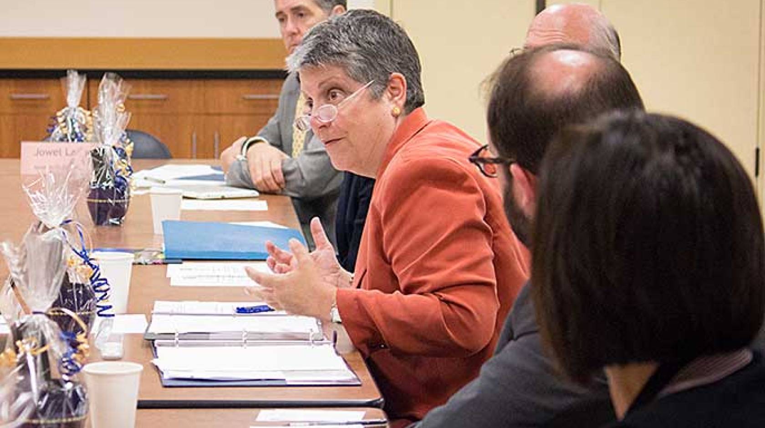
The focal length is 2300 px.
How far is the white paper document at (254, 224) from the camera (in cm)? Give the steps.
Opposite edges: (228, 223), (288, 227)
Physical span ≈ 15.9 cm
Apparent span = √((288 - 228)² + (227 - 223)²) = 60 px
Depth = focal length × physical span / apparent span = 2300 × 15.9 / 60 = 609.5 cm
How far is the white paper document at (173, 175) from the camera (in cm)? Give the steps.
Opposite edges: (133, 174), (223, 172)
Physical span ≈ 34.2 cm
Apparent span = √((223 - 133)² + (174 - 172)²) = 90 px
Depth = focal length × physical span / apparent span = 2300 × 34.2 / 90 = 874.0 cm
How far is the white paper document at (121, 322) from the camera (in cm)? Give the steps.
Opposite edges: (95, 323), (148, 323)
Physical span ≈ 9.0 cm
Apparent span = 148 - 95 = 53 px
Depth = focal length × physical span / apparent span = 2300 × 9.0 / 53 = 390.6 cm
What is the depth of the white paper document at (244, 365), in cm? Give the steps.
Opposite edges: (154, 365), (347, 365)
Physical span ≈ 28.8 cm
Apparent span = 347 - 154 = 193 px
Depth = focal length × physical span / apparent span = 2300 × 28.8 / 193 = 343.2 cm
